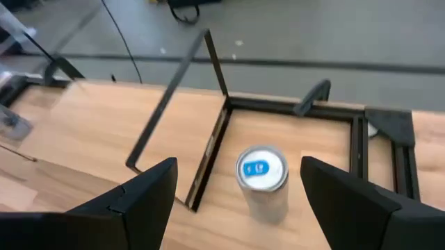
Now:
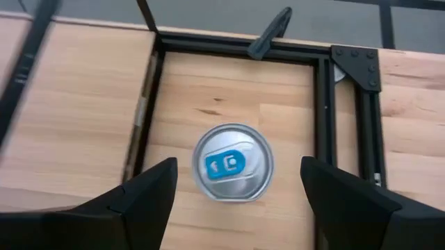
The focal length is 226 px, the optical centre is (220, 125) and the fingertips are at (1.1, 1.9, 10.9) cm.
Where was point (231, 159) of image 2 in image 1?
[260, 165]
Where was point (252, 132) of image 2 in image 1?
[277, 152]
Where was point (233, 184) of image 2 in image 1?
[261, 180]
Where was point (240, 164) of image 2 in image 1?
[265, 168]
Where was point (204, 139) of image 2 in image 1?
[244, 154]
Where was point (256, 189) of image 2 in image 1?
[275, 185]
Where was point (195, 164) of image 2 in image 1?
[237, 170]
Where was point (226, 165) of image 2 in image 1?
[257, 168]
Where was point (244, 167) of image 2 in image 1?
[268, 170]
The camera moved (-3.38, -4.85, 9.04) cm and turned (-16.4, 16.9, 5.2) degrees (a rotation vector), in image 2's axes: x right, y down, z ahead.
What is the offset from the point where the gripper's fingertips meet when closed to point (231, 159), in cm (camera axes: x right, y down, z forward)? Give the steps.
Same point in image 1: (260, 165)
Lens distortion: small
Corrected for the turn = (260, 165) rotated by (16.4, -16.9, -5.2) degrees = (193, 99)
Parallax in y = 99 − 159 = -60 px
Pixels from centre = 99 − 125 = -26 px
Depth = (focal length × move down − pixels from centre × move ahead) / parallax = (226 × (-4.85) − (-26) × 9.04) / (-60) = (-1096.1 − (-235.04)) / (-60) = -861.06 / (-60) = 14.4 cm
Right of the camera = (x − centre x) × depth / focal length = (231 − 220) × 14.4 / 226 = 0.7 cm
Down from the camera = (y − centre y) × depth / focal length = (159 − 125) × 14.4 / 226 = 2.2 cm
Offset = (right, down, depth) − fingertips = (0.7, 2.2, 14.4) − (1.1, 1.9, 10.9) = (-0.4, 0.3, 3.5) cm
Would closing now pinch that exact spot? no
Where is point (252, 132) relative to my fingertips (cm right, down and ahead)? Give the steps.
Same point in image 1: (277, 152)
Lens distortion: small
Corrected for the turn = (277, 152) rotated by (16.4, -16.9, -5.2) degrees = (208, 84)
Parallax in y = 84 − 132 = -48 px
Pixels from centre = 84 − 125 = -41 px
Depth = (focal length × move down − pixels from centre × move ahead) / parallax = (226 × (-4.85) − (-41) × 9.04) / (-48) = (-1096.1 − (-370.64)) / (-48) = -725.46 / (-48) = 15.1 cm
Right of the camera = (x − centre x) × depth / focal length = (252 − 220) × 15.1 / 226 = 2.1 cm
Down from the camera = (y − centre y) × depth / focal length = (132 − 125) × 15.1 / 226 = 0.5 cm
Offset = (right, down, depth) − fingertips = (2.1, 0.5, 15.1) − (1.1, 1.9, 10.9) = (1.0, -1.4, 4.2) cm
Would closing now pinch that exact spot? no
